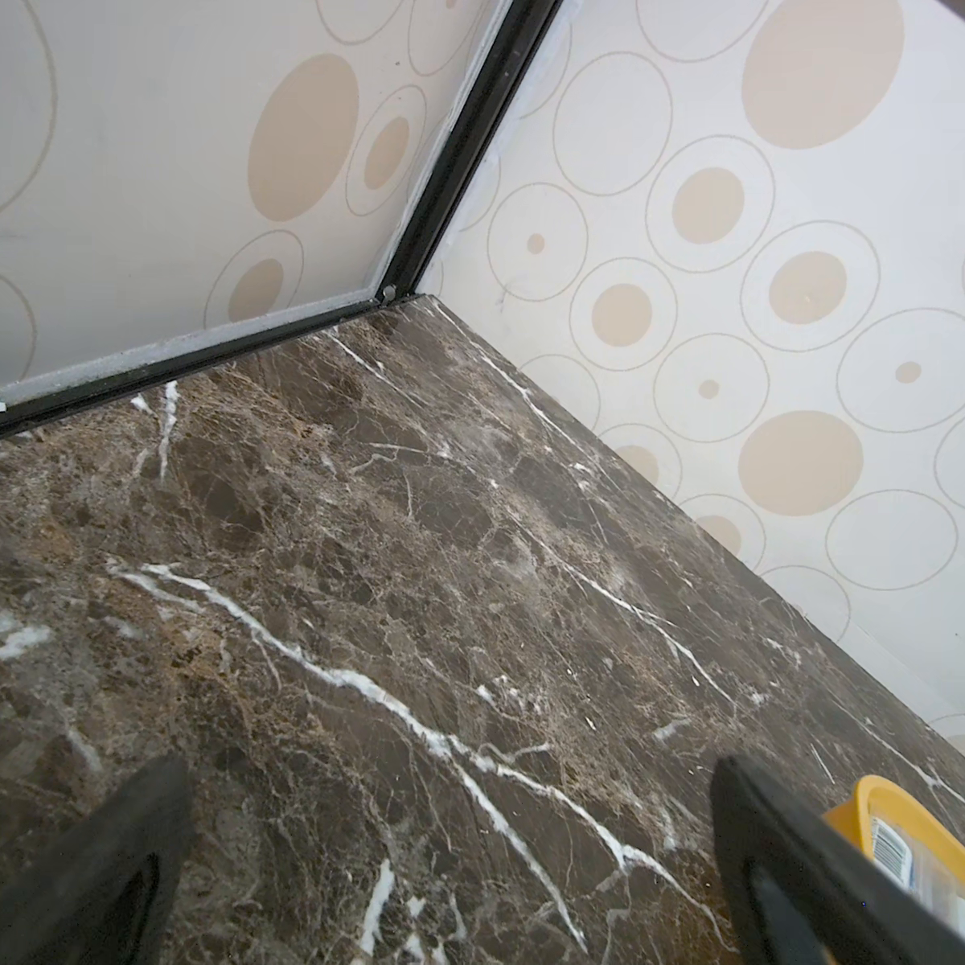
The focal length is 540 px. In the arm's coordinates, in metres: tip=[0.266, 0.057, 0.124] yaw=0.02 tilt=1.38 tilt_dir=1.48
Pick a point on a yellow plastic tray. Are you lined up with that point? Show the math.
Yellow plastic tray: pixel (878, 798)
Where the gripper would land, going straight down: (237, 948)
Error right in the image ≈ 0.296 m
Error up in the image ≈ 0.077 m
Image right, in the arm's axes = (cos(yaw), sin(yaw)) = (cos(0.02), sin(0.02)) = (1.000, 0.020)
Image up, in the arm's axes = (-sin(yaw), cos(yaw)) = (-0.020, 1.000)
Move = error right × image right + error up × image up = 0.296 × (1.000, 0.020) + 0.077 × (-0.020, 1.000) = (0.294, 0.083) m
Goal = tip + move = (0.266, 0.057) + (0.294, 0.083) = (0.560, 0.140) m
Length of the move = √(0.294² + 0.083²) = 0.305 m
Lined up (within 0.02 m)? 0.305 ≥ 0.02, so no
